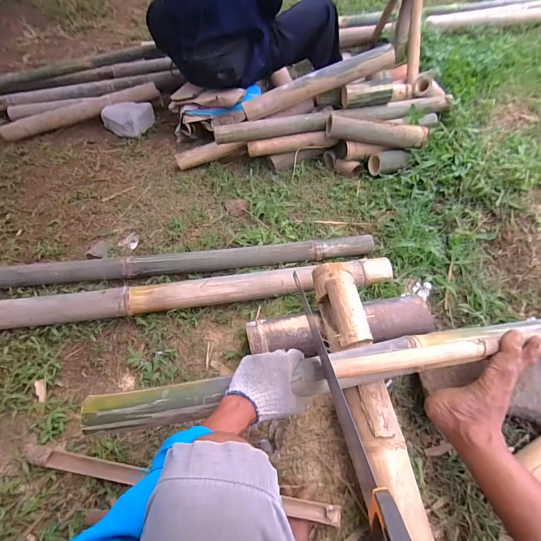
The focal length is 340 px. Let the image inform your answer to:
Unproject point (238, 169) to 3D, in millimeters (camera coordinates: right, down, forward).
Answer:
(-124, -390, 1304)

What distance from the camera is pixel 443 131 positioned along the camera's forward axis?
4.008 feet

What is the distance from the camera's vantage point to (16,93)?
5.675 ft

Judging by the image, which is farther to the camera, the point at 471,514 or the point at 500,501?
the point at 471,514

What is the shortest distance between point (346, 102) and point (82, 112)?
3.909 feet

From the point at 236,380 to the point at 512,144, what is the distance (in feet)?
4.122

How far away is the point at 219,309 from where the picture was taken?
0.935 metres

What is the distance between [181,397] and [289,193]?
83.7cm

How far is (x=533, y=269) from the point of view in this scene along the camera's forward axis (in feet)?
2.912

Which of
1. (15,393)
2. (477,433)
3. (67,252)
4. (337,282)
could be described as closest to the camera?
(477,433)

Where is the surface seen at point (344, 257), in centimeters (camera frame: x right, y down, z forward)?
(22.8, -4.1, 103.9)

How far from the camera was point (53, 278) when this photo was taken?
988mm

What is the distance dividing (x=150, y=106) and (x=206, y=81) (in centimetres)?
36.8

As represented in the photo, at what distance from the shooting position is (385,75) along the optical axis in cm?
131.7

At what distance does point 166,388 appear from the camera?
0.585 metres

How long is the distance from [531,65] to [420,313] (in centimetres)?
148.4

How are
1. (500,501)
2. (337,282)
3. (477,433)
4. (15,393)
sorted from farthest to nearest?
(15,393) → (337,282) → (477,433) → (500,501)

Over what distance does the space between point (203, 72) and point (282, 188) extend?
530 mm

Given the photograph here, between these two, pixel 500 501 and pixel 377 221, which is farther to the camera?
pixel 377 221

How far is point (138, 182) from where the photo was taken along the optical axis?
1.303 meters

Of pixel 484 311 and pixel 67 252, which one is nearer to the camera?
pixel 484 311

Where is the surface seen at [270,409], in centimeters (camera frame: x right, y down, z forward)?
(0.0, 21.8, 53.1)

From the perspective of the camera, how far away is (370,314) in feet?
2.658
